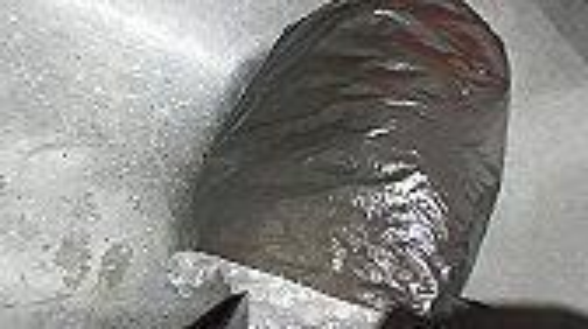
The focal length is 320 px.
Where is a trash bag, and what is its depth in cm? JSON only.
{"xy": [348, 187], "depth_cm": 19.6}
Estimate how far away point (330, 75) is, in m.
0.244
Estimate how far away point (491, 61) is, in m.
0.271
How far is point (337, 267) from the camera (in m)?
0.179
